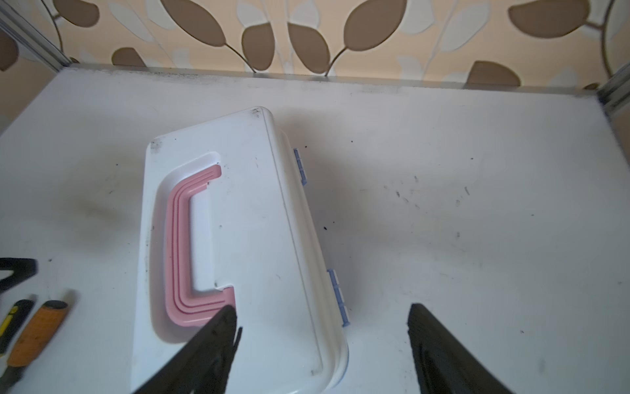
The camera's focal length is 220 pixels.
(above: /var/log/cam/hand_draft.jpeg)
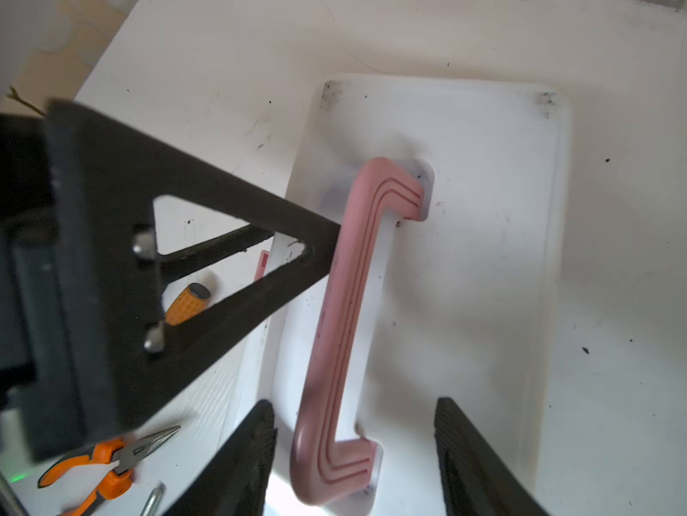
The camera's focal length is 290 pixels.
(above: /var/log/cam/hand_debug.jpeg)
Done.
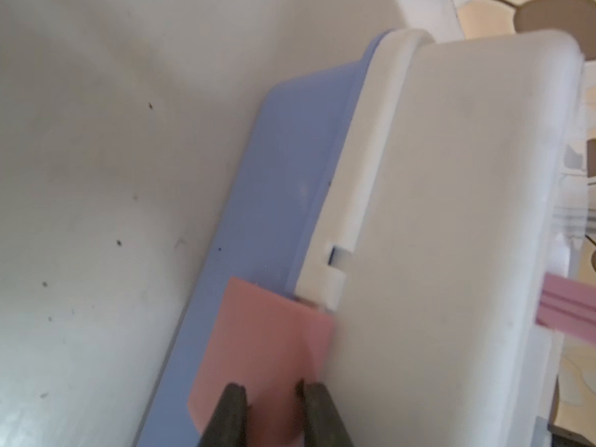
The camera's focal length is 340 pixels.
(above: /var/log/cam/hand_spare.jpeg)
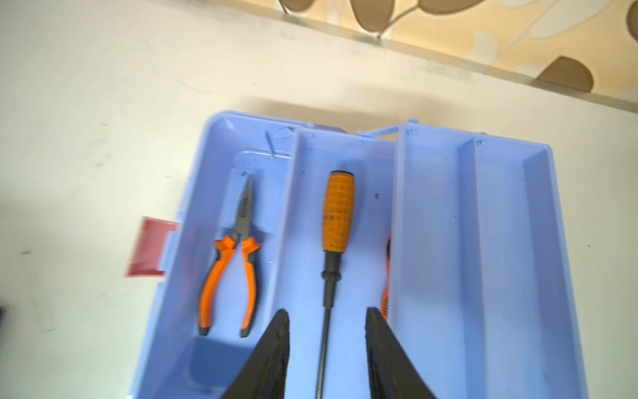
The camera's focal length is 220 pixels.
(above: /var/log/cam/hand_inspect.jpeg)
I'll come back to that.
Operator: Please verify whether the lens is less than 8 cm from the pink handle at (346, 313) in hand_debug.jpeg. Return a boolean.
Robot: false
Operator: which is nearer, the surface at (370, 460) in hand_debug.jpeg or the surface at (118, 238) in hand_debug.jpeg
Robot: surface at (118, 238) in hand_debug.jpeg
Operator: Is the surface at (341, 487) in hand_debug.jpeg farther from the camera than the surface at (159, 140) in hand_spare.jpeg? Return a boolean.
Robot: false
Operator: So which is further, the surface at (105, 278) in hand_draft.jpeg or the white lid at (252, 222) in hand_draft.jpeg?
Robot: surface at (105, 278) in hand_draft.jpeg
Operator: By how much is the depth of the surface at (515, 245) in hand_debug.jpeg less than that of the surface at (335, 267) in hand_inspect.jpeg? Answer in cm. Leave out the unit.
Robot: 6.1
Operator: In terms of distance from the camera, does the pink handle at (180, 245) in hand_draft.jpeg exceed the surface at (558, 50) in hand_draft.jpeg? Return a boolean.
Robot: false
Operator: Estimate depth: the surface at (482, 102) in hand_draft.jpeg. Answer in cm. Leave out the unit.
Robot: 38.7
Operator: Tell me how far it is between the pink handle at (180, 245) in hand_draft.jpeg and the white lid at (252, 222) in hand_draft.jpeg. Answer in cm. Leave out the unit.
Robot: 6.5
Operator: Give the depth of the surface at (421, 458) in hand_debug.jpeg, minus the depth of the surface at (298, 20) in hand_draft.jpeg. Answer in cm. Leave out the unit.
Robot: -26.2
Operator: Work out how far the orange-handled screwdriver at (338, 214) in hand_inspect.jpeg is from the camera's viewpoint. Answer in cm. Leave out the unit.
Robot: 18.6
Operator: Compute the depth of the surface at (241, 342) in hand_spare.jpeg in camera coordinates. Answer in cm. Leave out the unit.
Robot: 11.5
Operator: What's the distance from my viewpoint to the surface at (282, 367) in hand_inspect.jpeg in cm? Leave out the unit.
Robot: 8.2
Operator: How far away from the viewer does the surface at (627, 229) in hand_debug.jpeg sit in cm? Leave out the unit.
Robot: 22.4
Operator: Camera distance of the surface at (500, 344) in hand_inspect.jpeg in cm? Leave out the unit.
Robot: 15.4
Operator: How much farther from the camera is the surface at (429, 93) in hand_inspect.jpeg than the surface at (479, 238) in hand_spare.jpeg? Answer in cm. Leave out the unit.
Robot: 23.7
